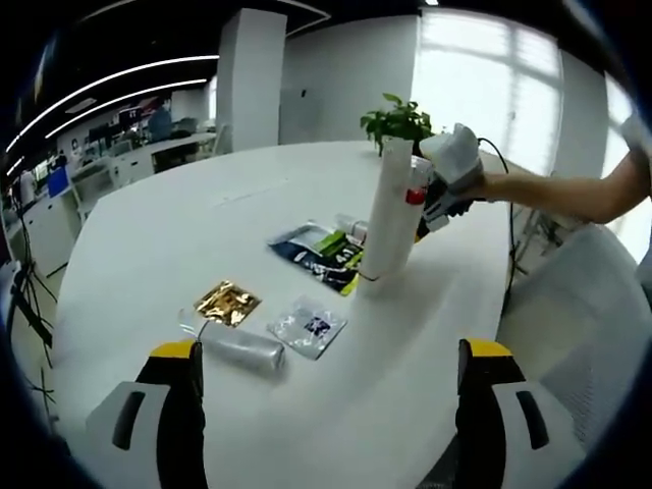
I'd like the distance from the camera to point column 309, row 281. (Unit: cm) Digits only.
28.2
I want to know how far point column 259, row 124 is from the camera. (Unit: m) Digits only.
2.464
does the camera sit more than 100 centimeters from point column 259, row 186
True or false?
false
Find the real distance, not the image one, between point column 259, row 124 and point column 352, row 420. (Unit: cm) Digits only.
307.1
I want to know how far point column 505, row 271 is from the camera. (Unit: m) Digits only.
0.328
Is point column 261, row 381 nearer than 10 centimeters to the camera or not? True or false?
false
